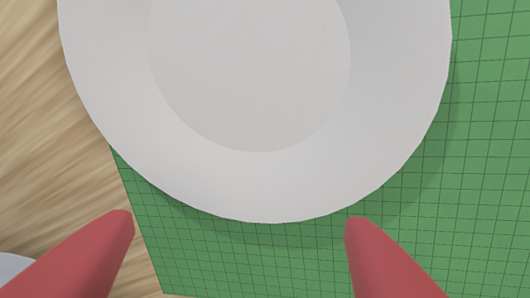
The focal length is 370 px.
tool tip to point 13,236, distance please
From the end effector fingertips to point 13,236 it is 0.294 metres.
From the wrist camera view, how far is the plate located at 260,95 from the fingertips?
Measured at the fingertips, my distance to the plate located at 260,95 is 0.096 metres.
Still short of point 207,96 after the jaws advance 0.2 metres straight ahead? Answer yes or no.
no
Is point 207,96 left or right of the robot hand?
To line up with point 207,96, the gripper must shift left.
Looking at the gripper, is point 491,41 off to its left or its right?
Horizontally, point 491,41 is offset from the gripper to the right.
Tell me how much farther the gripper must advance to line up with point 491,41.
Depth-wise, along the approach, point 491,41 lies in front of the fingers by 0.081 metres.
